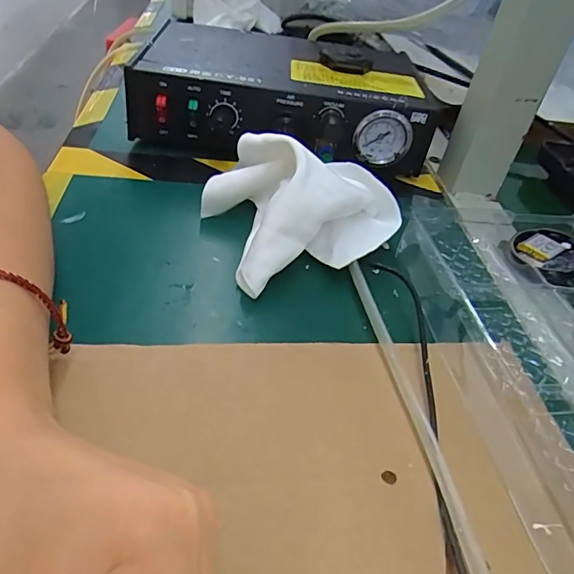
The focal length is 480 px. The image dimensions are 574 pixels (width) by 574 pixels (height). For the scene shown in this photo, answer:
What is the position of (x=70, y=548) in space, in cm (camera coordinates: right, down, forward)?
(-4.7, 5.7, 10.6)

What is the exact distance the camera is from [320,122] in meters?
0.35

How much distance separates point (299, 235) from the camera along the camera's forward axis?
0.889ft

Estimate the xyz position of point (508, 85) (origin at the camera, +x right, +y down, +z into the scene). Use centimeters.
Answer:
(15.5, -14.2, 33.7)

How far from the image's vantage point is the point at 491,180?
377mm

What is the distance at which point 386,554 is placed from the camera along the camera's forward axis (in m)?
0.18

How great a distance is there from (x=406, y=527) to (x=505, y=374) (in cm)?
9.9

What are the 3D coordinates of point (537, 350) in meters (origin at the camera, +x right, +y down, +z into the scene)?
(0.134, 0.034, 0.266)

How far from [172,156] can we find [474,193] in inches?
9.48

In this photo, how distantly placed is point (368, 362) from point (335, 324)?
36 mm

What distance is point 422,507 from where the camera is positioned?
19.4 centimetres

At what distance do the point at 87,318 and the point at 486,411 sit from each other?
20.0 centimetres

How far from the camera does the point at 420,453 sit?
208 mm

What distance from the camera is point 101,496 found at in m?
0.11

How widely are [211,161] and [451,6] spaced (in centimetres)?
22.0

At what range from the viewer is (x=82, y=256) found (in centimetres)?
28.3

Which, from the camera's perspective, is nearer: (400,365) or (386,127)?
(400,365)

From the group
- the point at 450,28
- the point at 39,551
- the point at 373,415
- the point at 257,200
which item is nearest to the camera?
the point at 39,551

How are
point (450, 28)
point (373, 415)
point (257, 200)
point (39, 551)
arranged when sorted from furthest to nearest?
point (450, 28), point (257, 200), point (373, 415), point (39, 551)

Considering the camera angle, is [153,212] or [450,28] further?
[450,28]

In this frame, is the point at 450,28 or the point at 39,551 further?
the point at 450,28

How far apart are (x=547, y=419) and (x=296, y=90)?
0.27m

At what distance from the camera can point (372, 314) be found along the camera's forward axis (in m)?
0.26
